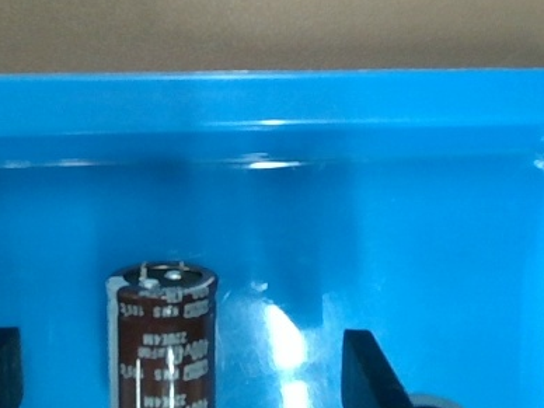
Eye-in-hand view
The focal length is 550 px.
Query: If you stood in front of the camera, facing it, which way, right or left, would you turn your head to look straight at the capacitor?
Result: Right
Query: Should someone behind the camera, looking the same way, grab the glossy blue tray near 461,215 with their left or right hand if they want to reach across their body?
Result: Left
